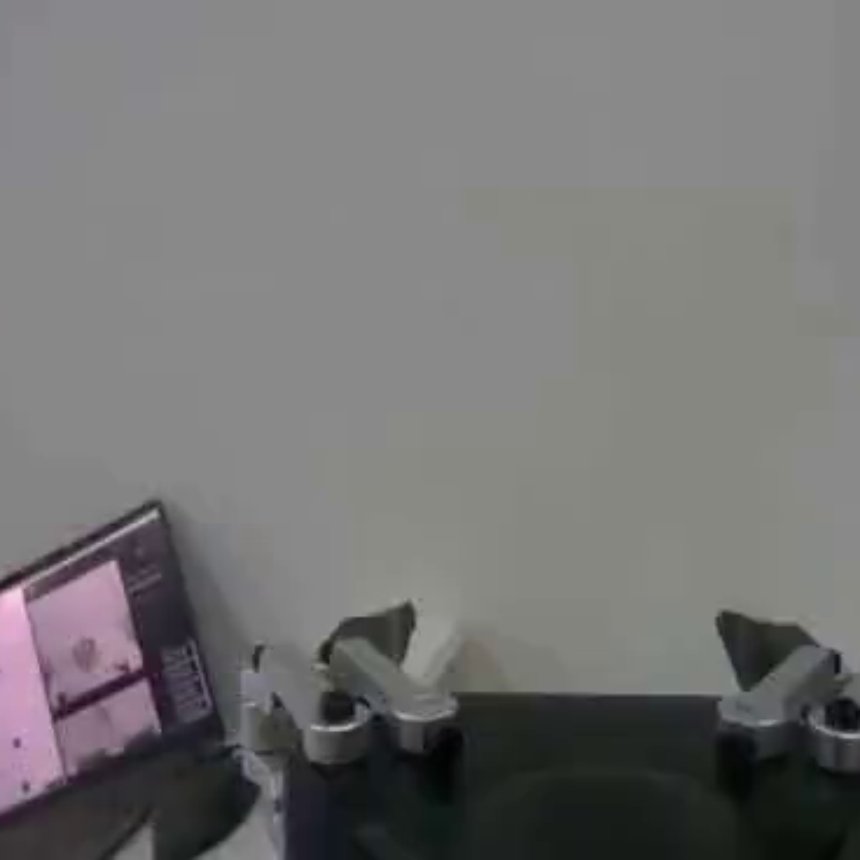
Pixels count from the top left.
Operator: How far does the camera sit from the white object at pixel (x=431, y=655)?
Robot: Around 26.9 in.
